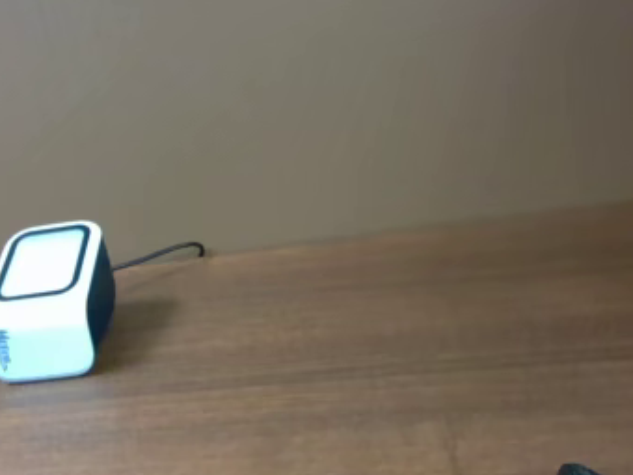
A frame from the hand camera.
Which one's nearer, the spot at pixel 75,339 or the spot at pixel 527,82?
spot at pixel 75,339

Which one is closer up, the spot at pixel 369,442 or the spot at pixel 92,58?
spot at pixel 369,442

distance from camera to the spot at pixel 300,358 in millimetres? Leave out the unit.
444

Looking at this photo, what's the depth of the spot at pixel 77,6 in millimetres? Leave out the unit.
536

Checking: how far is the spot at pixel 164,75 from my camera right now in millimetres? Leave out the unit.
563

